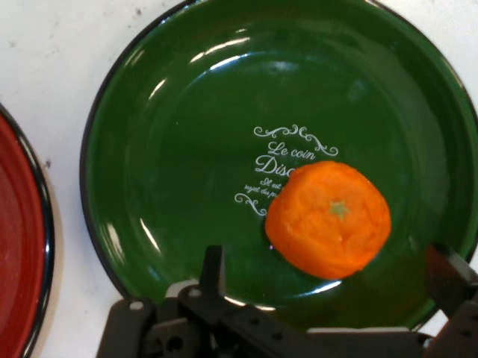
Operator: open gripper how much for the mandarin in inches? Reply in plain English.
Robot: The mandarin is roughly 2.3in across.
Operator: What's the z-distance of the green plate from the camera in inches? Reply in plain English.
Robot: In camera coordinates, the green plate has a depth of 11.0in.
